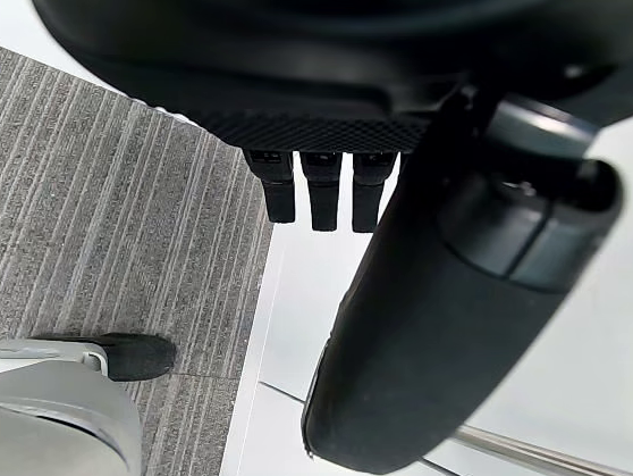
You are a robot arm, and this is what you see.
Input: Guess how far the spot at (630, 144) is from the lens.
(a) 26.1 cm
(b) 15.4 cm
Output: (b) 15.4 cm
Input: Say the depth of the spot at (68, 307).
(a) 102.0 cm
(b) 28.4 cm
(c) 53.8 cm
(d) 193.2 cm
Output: (c) 53.8 cm
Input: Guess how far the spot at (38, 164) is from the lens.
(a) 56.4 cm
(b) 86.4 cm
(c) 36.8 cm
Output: (a) 56.4 cm
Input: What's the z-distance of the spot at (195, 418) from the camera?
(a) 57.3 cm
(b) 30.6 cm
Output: (a) 57.3 cm
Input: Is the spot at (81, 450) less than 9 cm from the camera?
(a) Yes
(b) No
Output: (b) No
